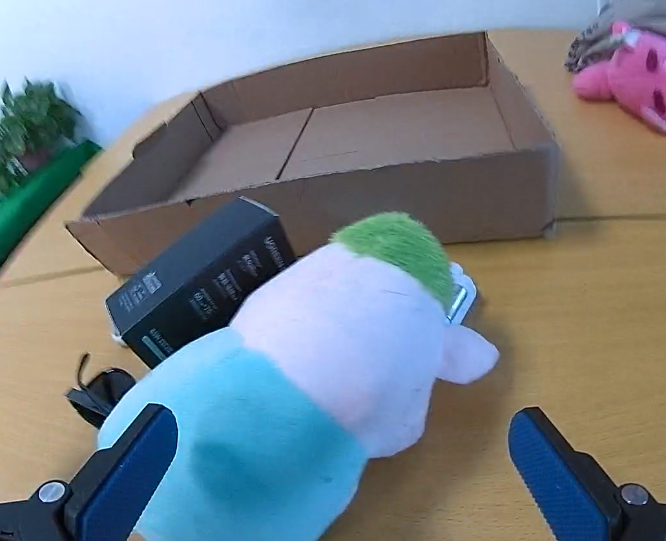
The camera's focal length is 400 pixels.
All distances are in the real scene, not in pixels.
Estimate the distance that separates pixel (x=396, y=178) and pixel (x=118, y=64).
120.4 cm

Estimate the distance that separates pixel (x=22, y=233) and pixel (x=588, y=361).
135.9 cm

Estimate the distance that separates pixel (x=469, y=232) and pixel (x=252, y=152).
33.7 cm

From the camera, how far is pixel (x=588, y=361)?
19.4 cm

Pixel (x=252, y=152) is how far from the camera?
51.1 cm

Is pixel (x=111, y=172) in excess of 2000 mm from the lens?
No

